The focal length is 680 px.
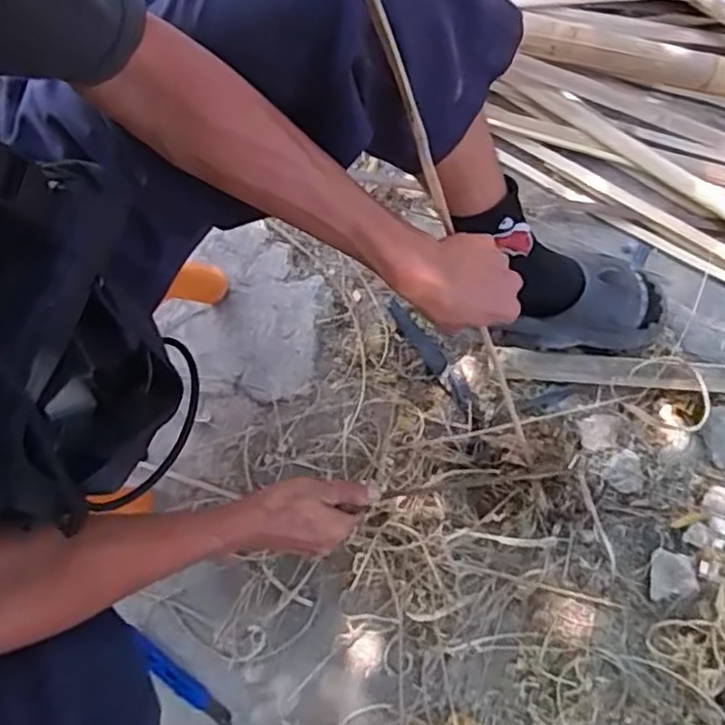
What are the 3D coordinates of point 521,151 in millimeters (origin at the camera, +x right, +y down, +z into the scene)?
(225, -300, 923)

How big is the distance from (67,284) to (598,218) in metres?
0.73

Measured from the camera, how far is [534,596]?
848 millimetres

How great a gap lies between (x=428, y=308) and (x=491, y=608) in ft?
1.51

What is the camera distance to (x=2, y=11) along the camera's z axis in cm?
33.2

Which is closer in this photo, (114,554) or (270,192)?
(270,192)

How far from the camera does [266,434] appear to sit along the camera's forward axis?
2.908ft

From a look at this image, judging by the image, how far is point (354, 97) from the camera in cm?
45.2

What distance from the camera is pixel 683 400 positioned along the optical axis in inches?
34.46

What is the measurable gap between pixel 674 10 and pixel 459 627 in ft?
2.88

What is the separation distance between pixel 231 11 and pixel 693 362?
724 millimetres

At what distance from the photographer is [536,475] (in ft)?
2.62

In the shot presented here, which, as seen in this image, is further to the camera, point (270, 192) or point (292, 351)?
point (292, 351)

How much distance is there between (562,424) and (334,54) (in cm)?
56.1

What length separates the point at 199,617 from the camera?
2.814 ft

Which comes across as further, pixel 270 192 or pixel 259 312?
pixel 259 312

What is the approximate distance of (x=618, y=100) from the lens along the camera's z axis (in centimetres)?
91.9

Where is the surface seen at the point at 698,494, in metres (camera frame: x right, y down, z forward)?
(0.413, 0.159, 0.847)

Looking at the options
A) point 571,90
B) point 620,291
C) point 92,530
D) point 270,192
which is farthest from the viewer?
point 571,90

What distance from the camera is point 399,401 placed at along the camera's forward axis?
882 millimetres

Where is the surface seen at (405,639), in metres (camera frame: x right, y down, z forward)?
(0.052, 0.324, 0.851)

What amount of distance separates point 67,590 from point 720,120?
1007 millimetres

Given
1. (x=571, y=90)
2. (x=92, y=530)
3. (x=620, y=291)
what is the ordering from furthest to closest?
(x=571, y=90), (x=620, y=291), (x=92, y=530)
